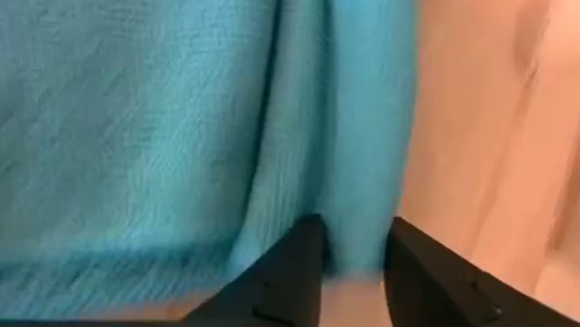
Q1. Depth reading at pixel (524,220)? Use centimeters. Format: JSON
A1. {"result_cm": 17.6}

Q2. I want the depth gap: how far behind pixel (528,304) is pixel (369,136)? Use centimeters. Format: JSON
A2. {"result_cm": 4.9}

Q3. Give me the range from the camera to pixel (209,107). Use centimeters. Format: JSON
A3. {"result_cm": 10.2}

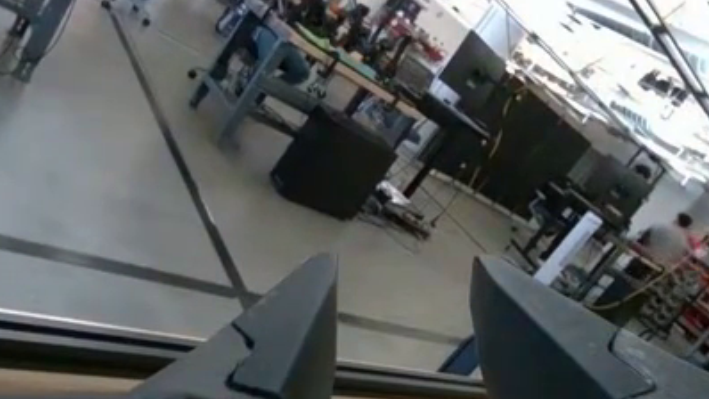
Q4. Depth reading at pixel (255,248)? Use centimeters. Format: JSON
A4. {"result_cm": 237.8}

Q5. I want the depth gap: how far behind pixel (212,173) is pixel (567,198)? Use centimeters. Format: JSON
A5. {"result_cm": 132.0}

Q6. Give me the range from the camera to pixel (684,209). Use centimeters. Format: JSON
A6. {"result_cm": 412.1}

